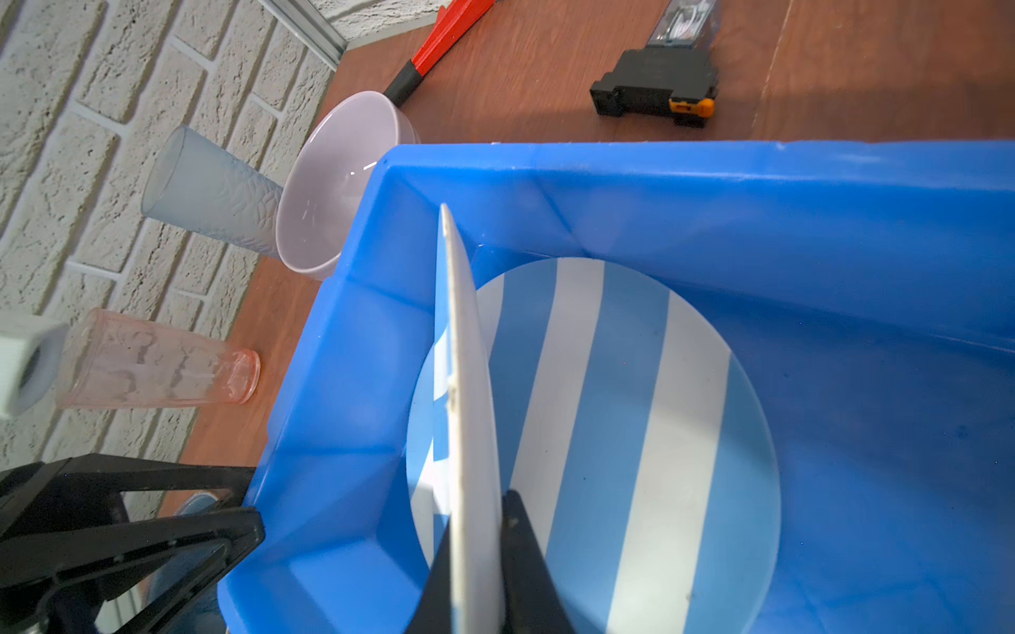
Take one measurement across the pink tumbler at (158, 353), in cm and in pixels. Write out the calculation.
Real span ≈ 7.8 cm
Edge pixels: (157, 408), (159, 323)
Span in the image = √((159 − 157)² + (408 − 323)²) = 85 px
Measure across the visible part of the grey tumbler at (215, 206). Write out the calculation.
Real span ≈ 7.6 cm
Edge pixels: (206, 236), (233, 155)
Span in the image = √((233 − 206)² + (236 − 155)²) = 85 px
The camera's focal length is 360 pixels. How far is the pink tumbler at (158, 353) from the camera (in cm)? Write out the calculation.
Distance from the camera = focal length × real span / span in the image = 360 × 7.8 / 85 = 33.0 cm
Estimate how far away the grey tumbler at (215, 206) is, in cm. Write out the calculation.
Distance from the camera = focal length × real span / span in the image = 360 × 7.6 / 85 = 32.2 cm
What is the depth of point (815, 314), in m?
0.156
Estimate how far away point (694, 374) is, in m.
0.167
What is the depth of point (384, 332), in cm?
22.9
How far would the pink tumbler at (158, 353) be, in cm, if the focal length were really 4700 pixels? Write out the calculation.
Distance from the camera = focal length × real span / span in the image = 4700 × 7.8 / 85 = 431.3 cm
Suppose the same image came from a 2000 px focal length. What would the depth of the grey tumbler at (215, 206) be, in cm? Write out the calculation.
Distance from the camera = focal length × real span / span in the image = 2000 × 7.6 / 85 = 178.8 cm
